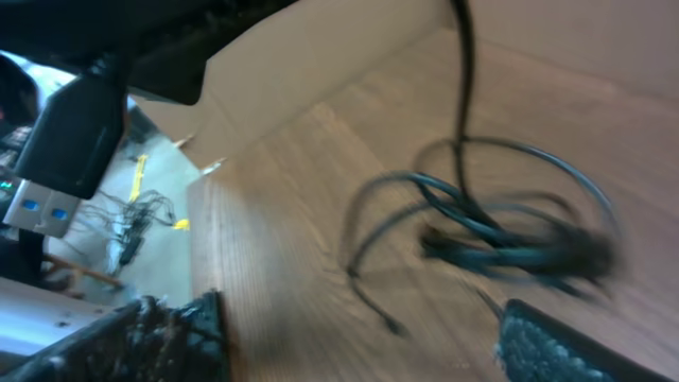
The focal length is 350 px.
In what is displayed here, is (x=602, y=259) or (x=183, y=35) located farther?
(x=602, y=259)

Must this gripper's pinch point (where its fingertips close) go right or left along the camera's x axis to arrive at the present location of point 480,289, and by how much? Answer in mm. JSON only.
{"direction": "right", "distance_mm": 179}

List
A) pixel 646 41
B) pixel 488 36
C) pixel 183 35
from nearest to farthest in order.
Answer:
pixel 183 35 < pixel 646 41 < pixel 488 36

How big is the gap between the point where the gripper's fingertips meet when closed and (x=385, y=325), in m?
0.38

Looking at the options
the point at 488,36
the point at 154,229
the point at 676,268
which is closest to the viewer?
the point at 676,268

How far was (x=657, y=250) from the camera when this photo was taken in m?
0.38

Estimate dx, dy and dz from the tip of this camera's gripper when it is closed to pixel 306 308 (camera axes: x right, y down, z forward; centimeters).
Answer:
(-4.5, 14.2, 41.7)

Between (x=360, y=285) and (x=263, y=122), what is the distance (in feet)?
1.83

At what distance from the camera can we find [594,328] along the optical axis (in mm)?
354

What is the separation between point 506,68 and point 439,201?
13.93 inches

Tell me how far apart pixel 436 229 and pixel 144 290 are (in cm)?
209.0

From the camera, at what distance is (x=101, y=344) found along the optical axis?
0.226 feet

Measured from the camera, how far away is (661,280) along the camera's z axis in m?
0.36

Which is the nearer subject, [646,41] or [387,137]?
[646,41]

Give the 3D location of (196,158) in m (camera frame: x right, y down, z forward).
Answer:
(-0.367, -0.080, 0.901)

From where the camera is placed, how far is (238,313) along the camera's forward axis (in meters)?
0.56

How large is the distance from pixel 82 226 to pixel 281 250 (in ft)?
9.39

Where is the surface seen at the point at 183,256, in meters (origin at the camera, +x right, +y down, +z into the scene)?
(-0.946, 0.414, 2.114)

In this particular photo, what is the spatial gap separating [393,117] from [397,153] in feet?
0.39

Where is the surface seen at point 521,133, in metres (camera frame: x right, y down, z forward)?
(0.306, -0.093, 0.566)

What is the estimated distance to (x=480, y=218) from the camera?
19.39 inches

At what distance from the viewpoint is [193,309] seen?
574 mm

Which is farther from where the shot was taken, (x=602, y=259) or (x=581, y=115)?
(x=581, y=115)

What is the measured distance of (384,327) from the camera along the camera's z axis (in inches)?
17.49

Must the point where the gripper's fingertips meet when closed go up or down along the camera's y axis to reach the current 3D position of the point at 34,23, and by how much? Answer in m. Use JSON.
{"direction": "up", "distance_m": 0.070}

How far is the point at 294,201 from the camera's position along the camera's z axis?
27.07 inches

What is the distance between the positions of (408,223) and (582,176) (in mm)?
247
